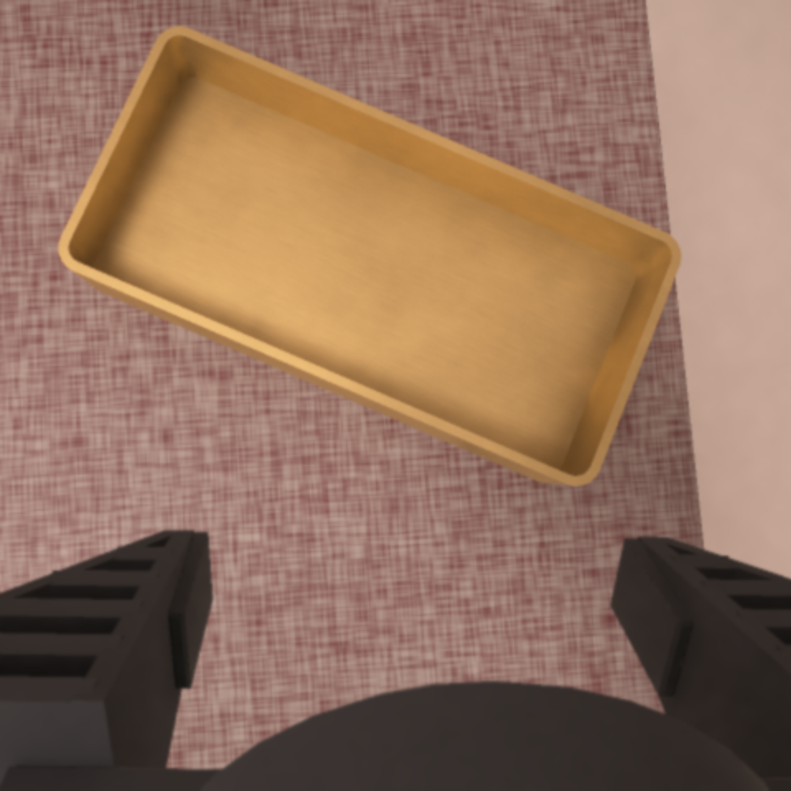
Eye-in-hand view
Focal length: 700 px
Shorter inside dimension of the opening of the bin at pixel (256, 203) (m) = 0.13
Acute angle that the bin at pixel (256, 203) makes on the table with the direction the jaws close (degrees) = 23
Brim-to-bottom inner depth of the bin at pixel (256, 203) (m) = 0.04
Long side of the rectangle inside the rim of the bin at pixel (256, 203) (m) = 0.28
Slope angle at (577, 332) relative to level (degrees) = 0
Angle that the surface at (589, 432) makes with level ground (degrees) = 90
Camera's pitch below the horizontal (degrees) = 81
